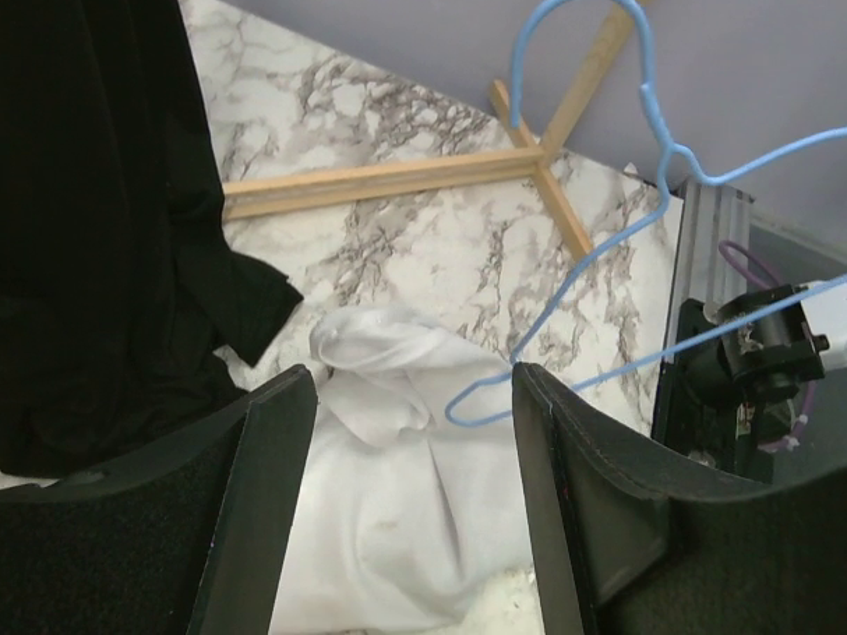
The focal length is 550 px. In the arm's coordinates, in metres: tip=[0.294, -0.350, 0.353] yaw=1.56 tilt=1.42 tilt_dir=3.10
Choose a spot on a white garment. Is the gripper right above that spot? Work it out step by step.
White garment: pixel (410, 515)
Going straight down, the gripper lands at: (347, 540)
Error right in the picture ≈ 0.047 m
Error up in the picture ≈ 0.021 m
Picture right, in the arm's axes = (cos(yaw), sin(yaw)) = (cos(1.56), sin(1.56)) = (0.011, 1.000)
Picture up, in the arm's axes = (-sin(yaw), cos(yaw)) = (-1.000, 0.011)
Move = error right * picture right + error up * picture up = 0.047 * (0.011, 1.000) + 0.021 * (-1.000, 0.011) = (-0.020, 0.047) m
New position = tip + move = (0.294, -0.350) + (-0.020, 0.047) = (0.274, -0.303) m
Distance to move = sqrt((-0.020)^2 + 0.047^2) = 0.051 m
Lined up (within 0.02 m)? 0.051 >= 0.02, so no
